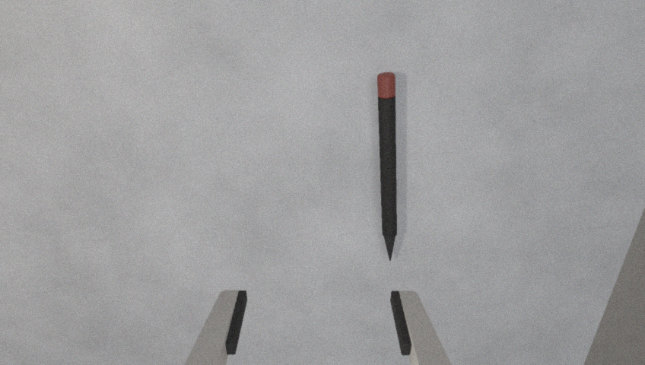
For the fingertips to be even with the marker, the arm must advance 15 centimeters.
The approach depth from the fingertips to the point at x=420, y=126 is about 17 centimeters.
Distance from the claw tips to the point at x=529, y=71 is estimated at 21 centimeters.
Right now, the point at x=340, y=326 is 25 centimeters from the gripper tips.
